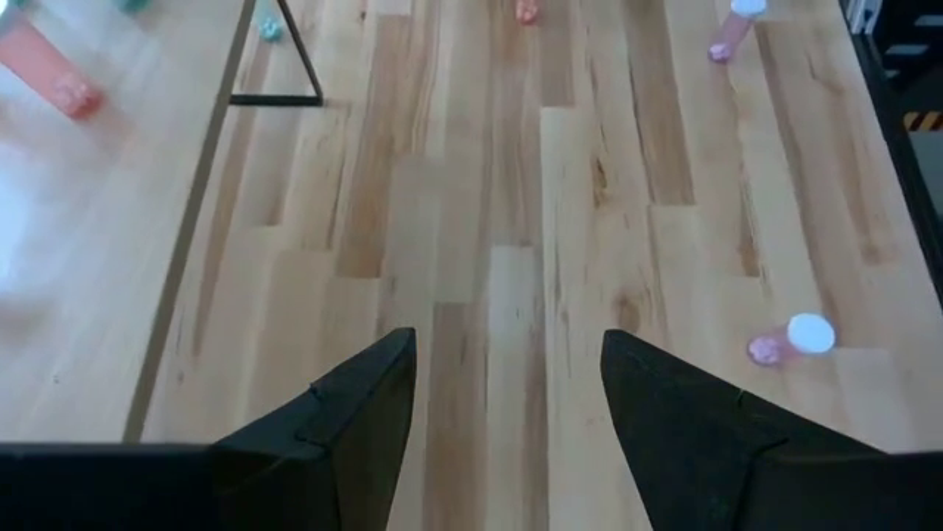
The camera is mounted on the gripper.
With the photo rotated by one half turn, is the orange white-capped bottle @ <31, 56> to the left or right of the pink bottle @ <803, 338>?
Right

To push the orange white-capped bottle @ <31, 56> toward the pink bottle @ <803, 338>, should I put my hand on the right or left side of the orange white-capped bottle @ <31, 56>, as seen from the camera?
Left

